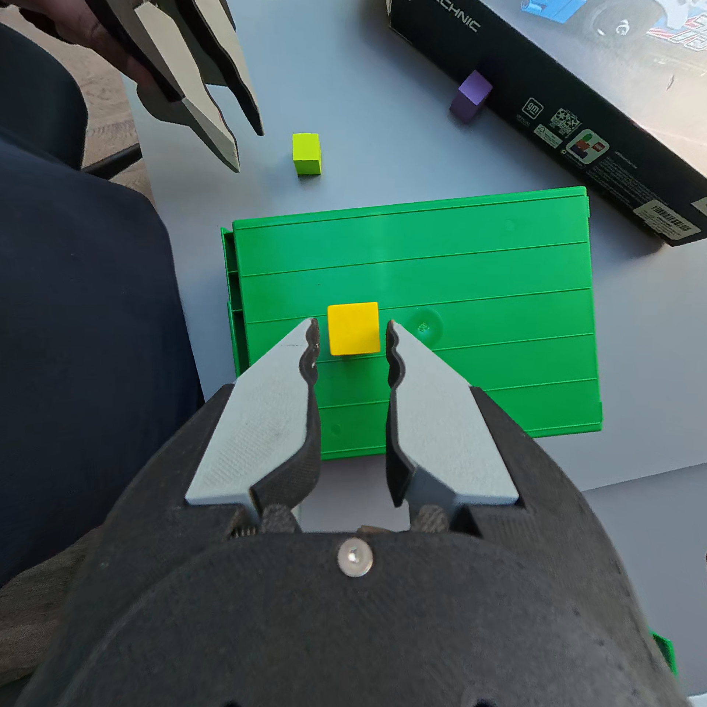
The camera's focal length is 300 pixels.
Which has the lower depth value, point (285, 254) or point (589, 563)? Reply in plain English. Point (285, 254) and point (589, 563) differ in depth, and the closer of them is point (589, 563).
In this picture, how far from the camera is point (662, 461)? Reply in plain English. The range from the camera to point (662, 461) is 0.335 meters.
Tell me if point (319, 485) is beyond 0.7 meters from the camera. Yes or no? No
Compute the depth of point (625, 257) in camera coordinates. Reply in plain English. The scene depth at point (625, 257) is 0.325 meters.
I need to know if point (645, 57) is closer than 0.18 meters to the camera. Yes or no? No
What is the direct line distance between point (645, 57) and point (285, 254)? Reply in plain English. From point (645, 57) to point (285, 254) it is 0.340 meters.
